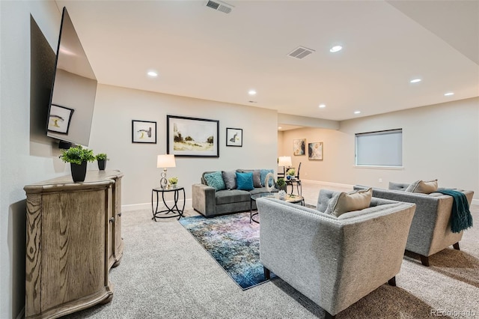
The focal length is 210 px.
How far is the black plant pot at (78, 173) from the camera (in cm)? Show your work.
Edges: (82, 161), (82, 182)
Actual size ≈ 15.5 cm
Apparent size = 182 − 161 = 21 px
Depth = focal length × actual size / apparent size = 210 × 15.5 / 21 = 155.0 cm
